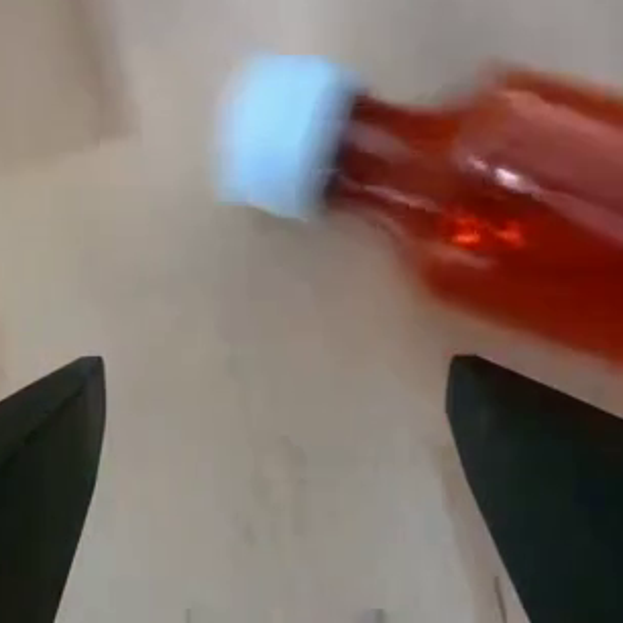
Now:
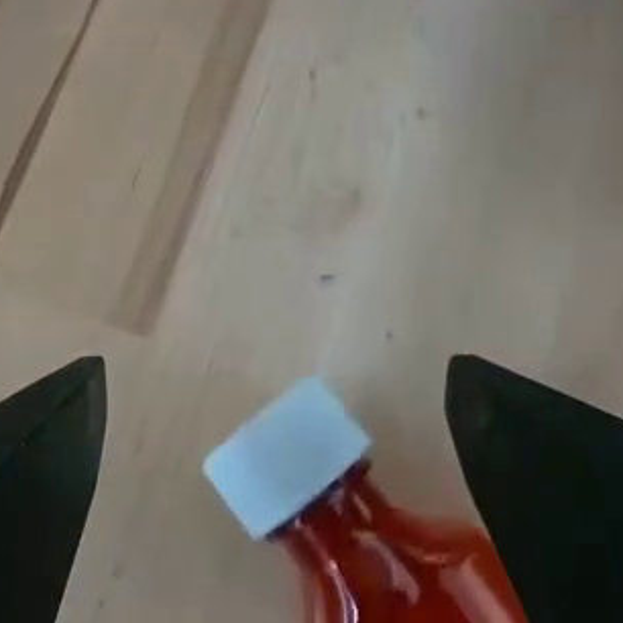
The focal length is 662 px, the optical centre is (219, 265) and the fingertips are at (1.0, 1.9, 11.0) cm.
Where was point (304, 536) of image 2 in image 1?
[350, 190]
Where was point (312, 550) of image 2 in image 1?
[366, 201]
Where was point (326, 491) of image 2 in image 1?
[347, 143]
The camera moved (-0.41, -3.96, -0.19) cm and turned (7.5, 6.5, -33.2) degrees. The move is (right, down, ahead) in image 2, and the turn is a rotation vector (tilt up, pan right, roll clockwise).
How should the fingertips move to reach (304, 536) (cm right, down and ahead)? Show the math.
Match in image 1: (350, 190)
Lens distortion: small
With the camera's turn undone = (350, 190) rotated by (-7.5, -6.5, 33.2) degrees = (272, 334)
Disparity in y = 334 − 536 = -202 px
Pixels from centre = 334 − 265 = 69 px
Depth = (focal length × move down − pixels from centre × move ahead) ÷ disparity = (662 × (-3.96) − 69 × (-0.19)) ÷ (-202) = (-2621.52 − (-13.11)) ÷ (-202) = -2608.41 ÷ (-202) = 12.9 cm
Right of the camera = (x − centre x) × depth ÷ focal length = (304 − 219) × 12.9 ÷ 662 = 1.7 cm
Down from the camera = (y − centre y) × depth ÷ focal length = (536 − 265) × 12.9 ÷ 662 = 5.3 cm
Offset = (right, down, depth) − fingertips = (1.7, 5.3, 12.9) − (1.0, 1.9, 11.0) = (0.7, 3.4, 1.9) cm
Between the fingers? no
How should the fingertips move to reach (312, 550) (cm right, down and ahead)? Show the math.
Match in image 1: (366, 201)
Lens distortion: small
With the camera's turn undone = (366, 201) rotated by (-7.5, -6.5, 33.2) degrees = (280, 352)
Disparity in y = 352 − 550 = -198 px
Pixels from centre = 352 − 265 = 87 px
Depth = (focal length × move down − pixels from centre × move ahead) ÷ disparity = (662 × (-3.96) − 87 × (-0.19)) ÷ (-198) = (-2621.52 − (-16.53)) ÷ (-198) = -2604.99 ÷ (-198) = 13.2 cm
Right of the camera = (x − centre x) × depth ÷ focal length = (312 − 219) × 13.2 ÷ 662 = 1.9 cm
Down from the camera = (y − centre y) × depth ÷ focal length = (550 − 265) × 13.2 ÷ 662 = 5.7 cm
Offset = (right, down, depth) − fingertips = (1.9, 5.7, 13.2) − (1.0, 1.9, 11.0) = (0.9, 3.8, 2.2) cm
Between the fingers? no
